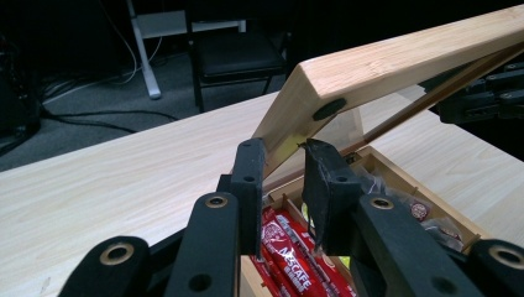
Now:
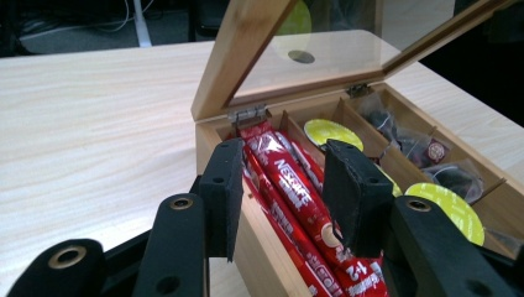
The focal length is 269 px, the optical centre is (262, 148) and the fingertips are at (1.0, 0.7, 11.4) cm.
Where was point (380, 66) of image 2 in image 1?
[362, 136]
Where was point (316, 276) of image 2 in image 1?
out of view
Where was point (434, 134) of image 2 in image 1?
[416, 194]
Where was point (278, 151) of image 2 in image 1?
[281, 239]
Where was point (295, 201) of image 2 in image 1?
[298, 285]
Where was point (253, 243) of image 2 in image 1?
out of view
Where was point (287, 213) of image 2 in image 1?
[293, 295]
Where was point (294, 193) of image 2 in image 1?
[297, 278]
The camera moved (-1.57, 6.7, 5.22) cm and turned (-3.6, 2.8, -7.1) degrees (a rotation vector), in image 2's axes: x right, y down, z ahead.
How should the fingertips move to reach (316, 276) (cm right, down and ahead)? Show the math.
Same point in image 1: out of view, so can't triangulate
Depth by eye ≈ 15.5 cm
Right of the camera = (x - centre x) × depth / focal length = (316 - 262) × 15.5 / 269 = 3.1 cm
Down from the camera = (y - centre y) × depth / focal length = (276 - 148) × 15.5 / 269 = 7.4 cm
Offset = (right, down, depth) - fingertips = (3.1, 7.4, 15.5) - (1.0, 0.7, 11.4) = (2.1, 6.7, 4.1) cm
Between the fingers? no
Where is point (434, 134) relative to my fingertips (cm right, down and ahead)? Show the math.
Same point in image 1: (416, 194)
Lens distortion: small
With the camera's turn undone = (416, 194) rotated by (3.6, -2.8, 7.1) degrees = (392, 193)
Parallax in y = 193 - 134 = 59 px
Pixels from centre = 193 - 148 = 45 px
Depth = (focal length × move down - pixels from centre × move ahead) / parallax = (269 × 6.7 - 45 × 5.22) / 59 = (1802.3 - 234.9) / 59 = 1567.4 / 59 = 26.6 cm
Right of the camera ≈ 17.2 cm
Down from the camera ≈ -1.4 cm
Offset = (right, down, depth) - fingertips = (17.2, -1.4, 26.6) - (1.0, 0.7, 11.4) = (16.2, -2.1, 15.2) cm
Between the fingers? no
